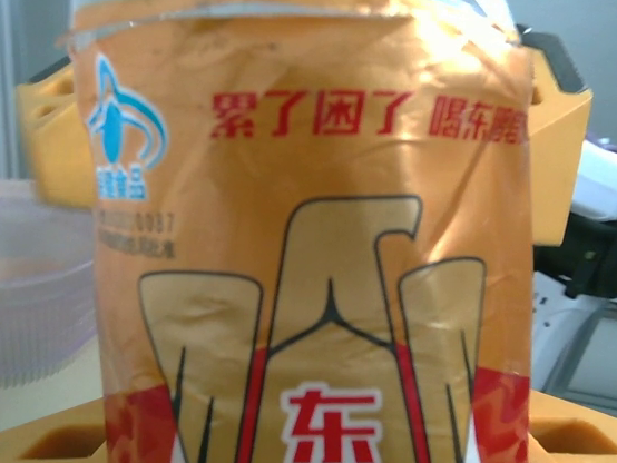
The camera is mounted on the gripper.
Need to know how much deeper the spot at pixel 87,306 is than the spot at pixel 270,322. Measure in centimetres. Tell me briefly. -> Roughly 34.0 cm farther from the camera.
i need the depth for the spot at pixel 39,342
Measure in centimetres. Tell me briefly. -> Around 36.4 cm.
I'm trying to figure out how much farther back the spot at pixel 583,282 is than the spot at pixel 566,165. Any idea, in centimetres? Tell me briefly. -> Depth difference is 30.4 cm.
